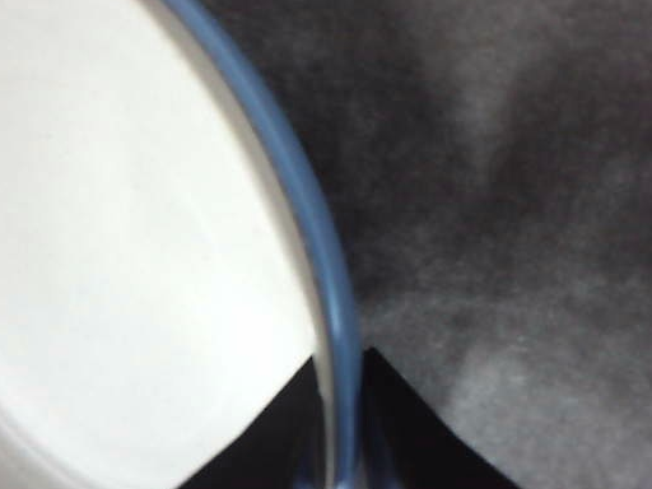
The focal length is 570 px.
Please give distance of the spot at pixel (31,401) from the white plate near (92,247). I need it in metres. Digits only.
0.080
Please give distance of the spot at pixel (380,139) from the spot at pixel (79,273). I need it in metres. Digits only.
0.102
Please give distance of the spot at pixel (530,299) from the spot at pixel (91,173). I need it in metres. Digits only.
0.113
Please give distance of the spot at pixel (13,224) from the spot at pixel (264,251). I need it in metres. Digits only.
0.093
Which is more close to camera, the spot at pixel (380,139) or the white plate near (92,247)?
spot at pixel (380,139)
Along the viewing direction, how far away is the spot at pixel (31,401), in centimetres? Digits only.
20.7
